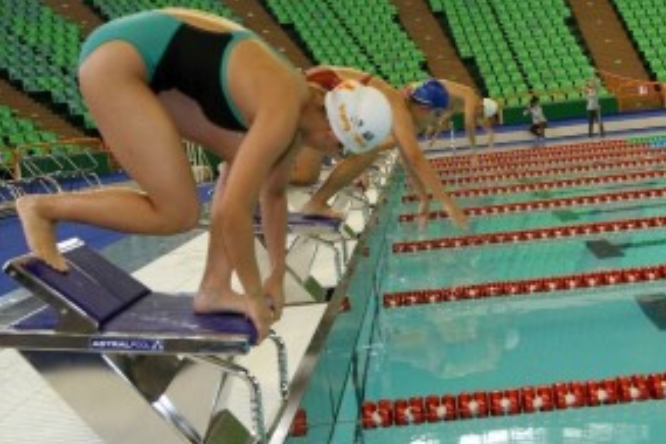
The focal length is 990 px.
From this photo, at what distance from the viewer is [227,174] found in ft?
8.49

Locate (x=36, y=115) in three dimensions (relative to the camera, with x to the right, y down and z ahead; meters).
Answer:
(-5.07, -1.83, 17.64)

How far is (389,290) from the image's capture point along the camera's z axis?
5.93m

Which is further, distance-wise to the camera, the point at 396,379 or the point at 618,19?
the point at 618,19

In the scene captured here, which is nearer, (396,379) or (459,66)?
(396,379)

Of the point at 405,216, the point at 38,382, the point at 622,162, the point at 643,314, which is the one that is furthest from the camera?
the point at 622,162

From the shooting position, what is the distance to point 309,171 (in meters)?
5.48

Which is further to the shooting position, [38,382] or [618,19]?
[618,19]

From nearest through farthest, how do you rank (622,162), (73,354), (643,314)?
(73,354) → (643,314) → (622,162)

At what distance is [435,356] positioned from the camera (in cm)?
455

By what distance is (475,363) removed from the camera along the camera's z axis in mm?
4342

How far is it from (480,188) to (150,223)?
766 cm

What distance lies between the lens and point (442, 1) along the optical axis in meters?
23.3

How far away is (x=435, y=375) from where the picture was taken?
4.24 m

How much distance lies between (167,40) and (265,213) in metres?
0.67

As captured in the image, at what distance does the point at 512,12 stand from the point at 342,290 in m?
19.9

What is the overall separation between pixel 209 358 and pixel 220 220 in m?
0.34

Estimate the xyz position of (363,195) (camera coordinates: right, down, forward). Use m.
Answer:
(0.22, -0.19, 7.13)

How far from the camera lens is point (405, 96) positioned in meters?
6.06

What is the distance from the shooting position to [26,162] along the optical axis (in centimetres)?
1435

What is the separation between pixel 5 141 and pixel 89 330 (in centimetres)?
1426

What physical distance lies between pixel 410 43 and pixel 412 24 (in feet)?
3.80

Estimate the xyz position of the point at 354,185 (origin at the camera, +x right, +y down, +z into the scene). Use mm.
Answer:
(160, -265, 7280)
